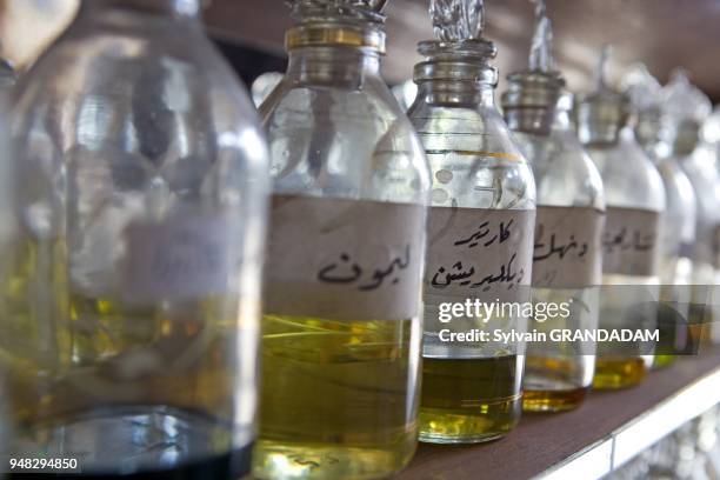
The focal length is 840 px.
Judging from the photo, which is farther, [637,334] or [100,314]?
[637,334]

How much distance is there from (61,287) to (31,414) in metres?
0.05

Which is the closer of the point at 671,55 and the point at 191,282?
the point at 191,282

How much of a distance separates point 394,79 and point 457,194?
781 mm

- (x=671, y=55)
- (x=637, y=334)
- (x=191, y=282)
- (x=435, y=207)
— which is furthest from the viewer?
(x=671, y=55)

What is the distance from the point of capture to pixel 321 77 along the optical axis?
0.38 m

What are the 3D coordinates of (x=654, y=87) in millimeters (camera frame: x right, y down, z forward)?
(324, -167, 920)

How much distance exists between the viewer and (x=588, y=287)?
57 cm

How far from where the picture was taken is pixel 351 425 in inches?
14.3

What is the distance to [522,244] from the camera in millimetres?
463

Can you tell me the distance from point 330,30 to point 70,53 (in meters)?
0.11

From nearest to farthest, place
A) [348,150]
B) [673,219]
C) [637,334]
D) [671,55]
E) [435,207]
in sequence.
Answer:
[348,150], [435,207], [637,334], [673,219], [671,55]

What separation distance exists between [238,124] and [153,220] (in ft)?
0.16

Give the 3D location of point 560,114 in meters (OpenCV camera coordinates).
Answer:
(0.14, -0.09, 0.60)

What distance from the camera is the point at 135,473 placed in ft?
0.98

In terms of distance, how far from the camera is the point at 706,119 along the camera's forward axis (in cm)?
110

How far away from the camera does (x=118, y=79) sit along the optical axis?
12.3 inches

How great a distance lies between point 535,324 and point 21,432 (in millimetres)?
359

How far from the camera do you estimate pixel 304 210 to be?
35cm

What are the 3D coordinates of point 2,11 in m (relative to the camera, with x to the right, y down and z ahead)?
(-0.31, -0.20, 0.73)

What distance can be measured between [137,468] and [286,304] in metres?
0.09

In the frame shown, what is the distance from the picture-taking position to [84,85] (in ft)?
1.03
